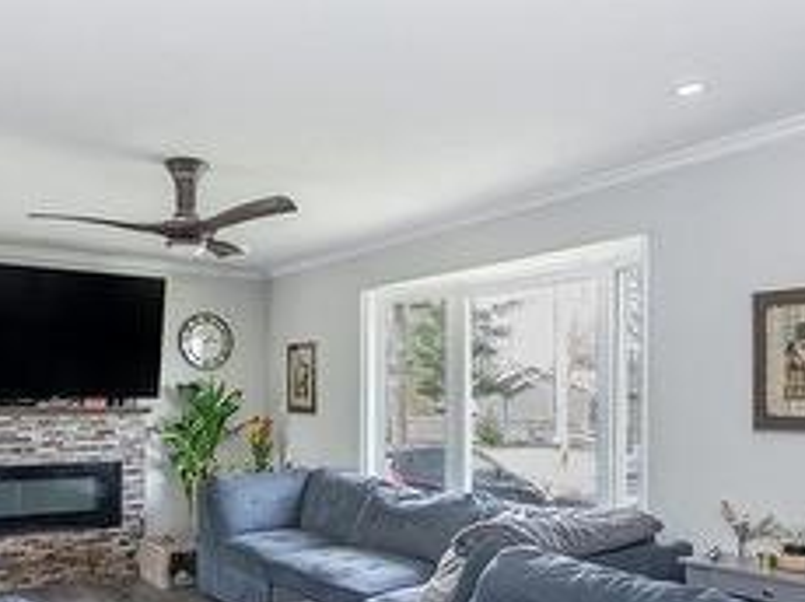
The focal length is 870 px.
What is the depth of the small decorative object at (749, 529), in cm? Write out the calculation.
Endpoints: (724, 526), (779, 526)
Physical span ≈ 23.0 cm
Span in pixels = 779 − 724 = 55 px
Distance from the camera = focal length × physical span ÷ span in pixels = 870 × 23.0 ÷ 55 = 363.8 cm
